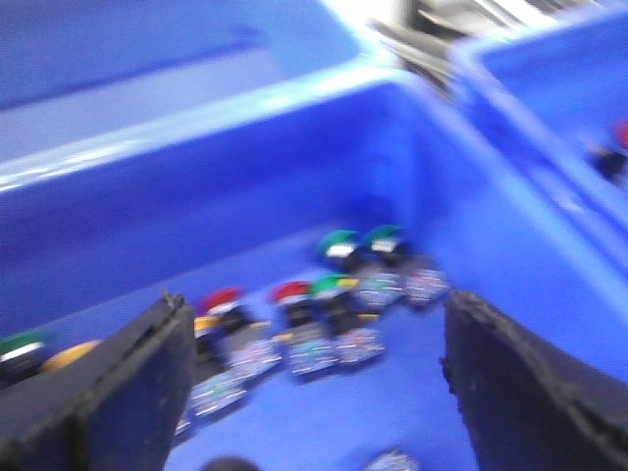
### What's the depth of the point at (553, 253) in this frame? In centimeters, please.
29.1 centimeters

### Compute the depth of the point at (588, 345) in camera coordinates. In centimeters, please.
29.0 centimeters

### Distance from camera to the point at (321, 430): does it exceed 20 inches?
no

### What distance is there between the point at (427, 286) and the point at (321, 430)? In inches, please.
5.5 inches

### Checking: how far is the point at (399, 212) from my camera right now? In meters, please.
0.457 meters

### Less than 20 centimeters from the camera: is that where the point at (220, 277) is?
no

